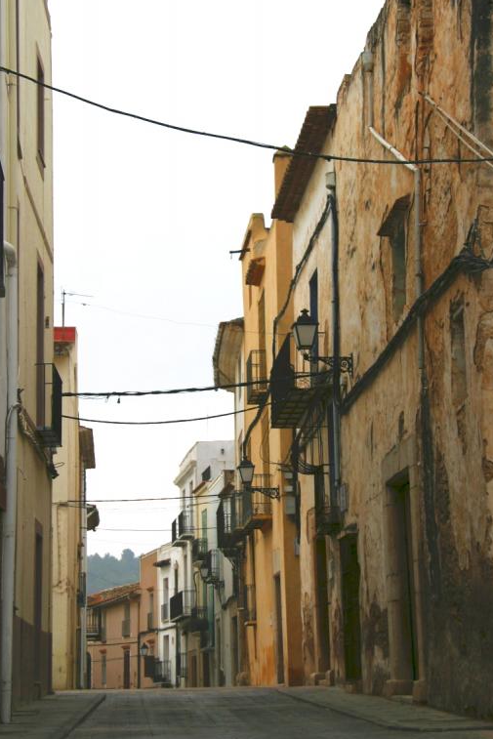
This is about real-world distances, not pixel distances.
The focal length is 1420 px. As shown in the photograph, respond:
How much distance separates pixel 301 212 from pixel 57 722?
514 inches

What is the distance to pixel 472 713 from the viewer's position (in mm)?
12397

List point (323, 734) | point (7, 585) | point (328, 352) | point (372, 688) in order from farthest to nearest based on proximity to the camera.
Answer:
point (328, 352) > point (372, 688) > point (7, 585) > point (323, 734)

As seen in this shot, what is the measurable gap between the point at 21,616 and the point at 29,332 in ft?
12.4

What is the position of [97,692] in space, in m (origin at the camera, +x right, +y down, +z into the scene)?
(-2.63, 5.69, 25.28)

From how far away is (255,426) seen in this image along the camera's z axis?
33.7 meters

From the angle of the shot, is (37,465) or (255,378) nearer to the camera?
(37,465)

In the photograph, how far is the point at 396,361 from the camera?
16.1m

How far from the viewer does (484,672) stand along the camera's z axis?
39.7 feet

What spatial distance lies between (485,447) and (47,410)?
9905 millimetres

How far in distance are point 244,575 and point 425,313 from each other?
23537 mm

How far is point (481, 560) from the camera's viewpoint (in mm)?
12216

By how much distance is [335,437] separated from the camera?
20981mm

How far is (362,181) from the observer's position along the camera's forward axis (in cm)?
1880

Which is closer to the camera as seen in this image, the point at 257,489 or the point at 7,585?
the point at 7,585

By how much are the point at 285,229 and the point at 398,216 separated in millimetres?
13400

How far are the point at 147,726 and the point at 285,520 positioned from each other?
15282 mm

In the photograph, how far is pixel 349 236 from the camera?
20004mm

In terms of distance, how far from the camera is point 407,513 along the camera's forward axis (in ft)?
53.5

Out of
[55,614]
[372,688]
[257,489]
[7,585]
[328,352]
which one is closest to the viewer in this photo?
[7,585]

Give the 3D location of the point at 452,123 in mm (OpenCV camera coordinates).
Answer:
(1933, -2308, 13281)

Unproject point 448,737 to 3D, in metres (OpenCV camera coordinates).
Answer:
(1.51, 2.74, 10.66)

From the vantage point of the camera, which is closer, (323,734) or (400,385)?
(323,734)
